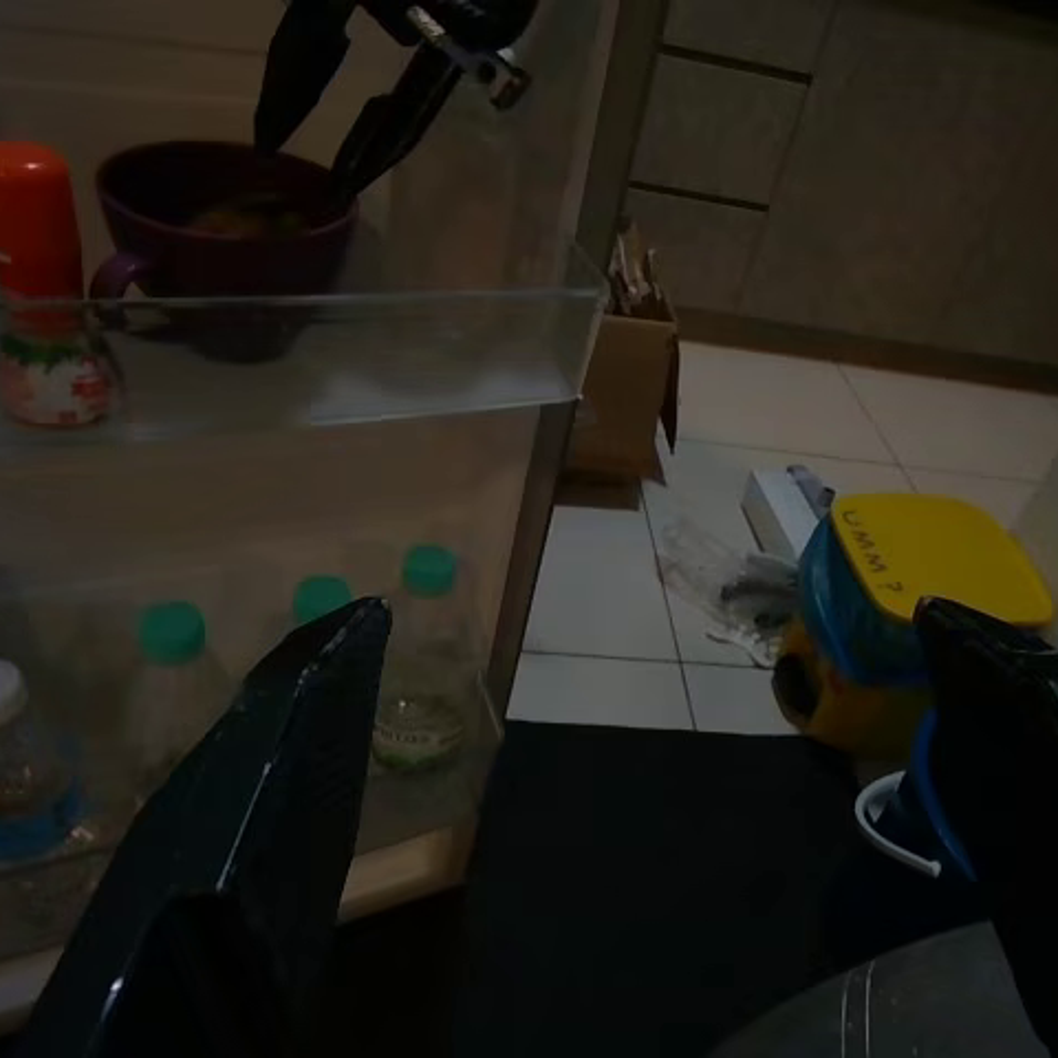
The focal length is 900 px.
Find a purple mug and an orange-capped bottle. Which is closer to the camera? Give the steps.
Purple mug: at (159, 188), depth ~ 35.5 cm
Orange-capped bottle: at (56, 380), depth ~ 30.4 cm
Comparison: 30.4 < 35.5
Closer: orange-capped bottle
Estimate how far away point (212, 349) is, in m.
0.324
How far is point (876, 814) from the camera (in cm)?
89.2
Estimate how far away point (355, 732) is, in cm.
9.6
